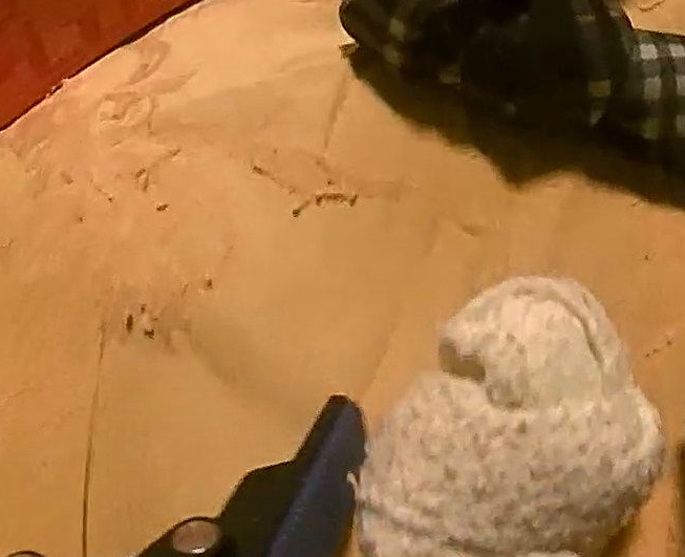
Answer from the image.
the white sock at (498, 525) or point (332, 320) in front ... white sock at (498, 525)
more distant: point (44, 461) or point (527, 444) ... point (44, 461)
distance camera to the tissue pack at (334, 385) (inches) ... not visible
